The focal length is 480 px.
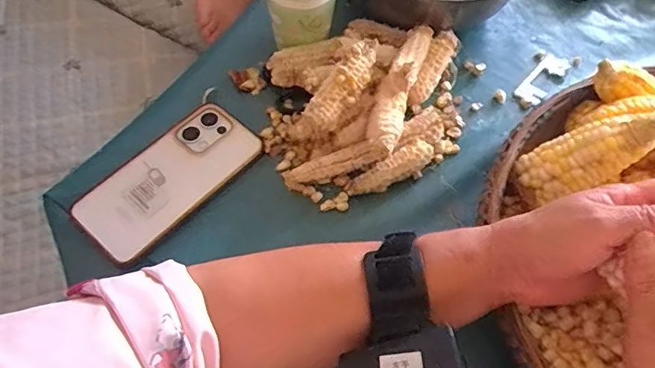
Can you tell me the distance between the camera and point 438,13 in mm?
484

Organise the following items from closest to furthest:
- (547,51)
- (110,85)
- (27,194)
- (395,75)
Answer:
1. (395,75)
2. (547,51)
3. (27,194)
4. (110,85)

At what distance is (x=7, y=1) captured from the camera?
897 mm

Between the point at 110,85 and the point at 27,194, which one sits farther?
the point at 110,85

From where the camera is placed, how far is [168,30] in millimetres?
902

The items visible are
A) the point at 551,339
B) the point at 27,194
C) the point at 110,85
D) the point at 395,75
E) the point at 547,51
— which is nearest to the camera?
the point at 551,339

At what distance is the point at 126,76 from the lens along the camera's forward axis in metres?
0.81

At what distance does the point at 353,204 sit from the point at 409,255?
0.404 ft

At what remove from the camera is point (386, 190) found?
41.9cm

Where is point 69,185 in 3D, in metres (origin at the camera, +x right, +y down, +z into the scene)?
(-0.220, 0.001, 0.414)

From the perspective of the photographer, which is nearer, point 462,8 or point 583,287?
point 583,287

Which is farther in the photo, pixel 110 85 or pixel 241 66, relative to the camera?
pixel 110 85

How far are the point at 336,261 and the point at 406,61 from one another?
194mm

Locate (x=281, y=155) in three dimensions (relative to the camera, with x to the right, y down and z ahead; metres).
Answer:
(-0.041, -0.026, 0.434)

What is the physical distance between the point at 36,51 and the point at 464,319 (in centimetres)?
87.8

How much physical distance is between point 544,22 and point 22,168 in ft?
2.43

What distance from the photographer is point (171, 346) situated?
263 mm

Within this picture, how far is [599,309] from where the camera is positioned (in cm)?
33.3

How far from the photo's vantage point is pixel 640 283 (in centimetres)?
26.1

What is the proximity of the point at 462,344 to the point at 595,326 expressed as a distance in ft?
0.30

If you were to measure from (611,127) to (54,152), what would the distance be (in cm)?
73.6

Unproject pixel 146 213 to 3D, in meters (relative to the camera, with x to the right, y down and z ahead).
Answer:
(-0.149, 0.024, 0.399)

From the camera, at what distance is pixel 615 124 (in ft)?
1.11
